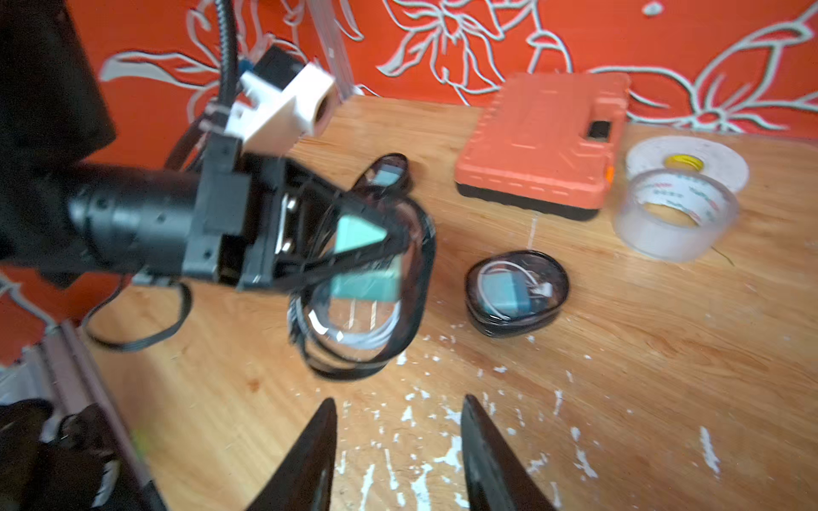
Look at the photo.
What distance along the pointing axis separates the jaws from the orange plastic case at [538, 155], in cm? Digits only.
Answer:
32.9
Which way should the end effector shift to line up with the orange plastic case, left or right?
Answer:
right
